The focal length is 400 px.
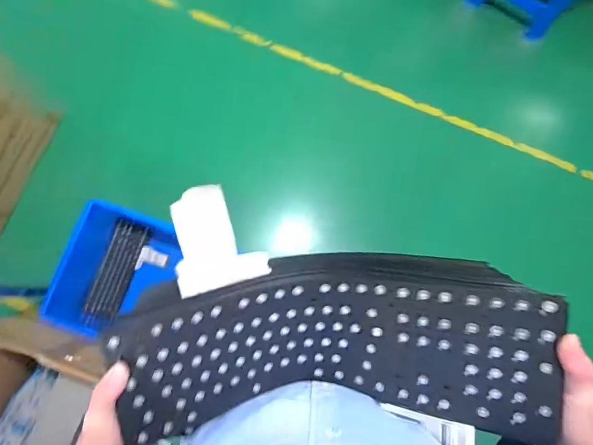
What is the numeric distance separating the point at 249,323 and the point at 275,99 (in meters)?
1.837

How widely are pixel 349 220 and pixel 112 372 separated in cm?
189.1

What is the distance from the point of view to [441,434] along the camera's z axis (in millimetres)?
382

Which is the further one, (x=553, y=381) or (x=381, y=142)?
(x=381, y=142)

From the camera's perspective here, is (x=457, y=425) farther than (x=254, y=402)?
No

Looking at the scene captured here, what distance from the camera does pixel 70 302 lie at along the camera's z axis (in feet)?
4.435

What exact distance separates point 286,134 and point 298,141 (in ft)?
0.285

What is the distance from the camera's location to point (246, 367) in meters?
0.424

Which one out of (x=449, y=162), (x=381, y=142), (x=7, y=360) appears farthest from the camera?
(x=381, y=142)

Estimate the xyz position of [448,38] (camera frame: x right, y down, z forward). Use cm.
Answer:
(96.6, -116.7, 258.9)

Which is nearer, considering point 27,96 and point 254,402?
point 254,402

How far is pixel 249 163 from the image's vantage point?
242.5 centimetres

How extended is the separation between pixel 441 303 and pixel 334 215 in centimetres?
190.7

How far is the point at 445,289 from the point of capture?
1.202ft

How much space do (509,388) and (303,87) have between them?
6.179 ft

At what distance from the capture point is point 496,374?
0.352m

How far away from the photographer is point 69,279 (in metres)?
1.343

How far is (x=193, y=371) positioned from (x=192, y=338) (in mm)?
33

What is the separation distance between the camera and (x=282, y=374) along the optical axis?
17.53 inches

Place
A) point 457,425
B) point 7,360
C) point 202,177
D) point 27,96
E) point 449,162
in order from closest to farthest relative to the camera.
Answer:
point 457,425, point 7,360, point 27,96, point 449,162, point 202,177

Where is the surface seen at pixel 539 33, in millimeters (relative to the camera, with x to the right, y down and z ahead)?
(1184, -920, 1989)

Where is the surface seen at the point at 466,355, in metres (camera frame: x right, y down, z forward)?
(0.153, 0.120, 0.361)

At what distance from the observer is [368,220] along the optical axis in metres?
2.256
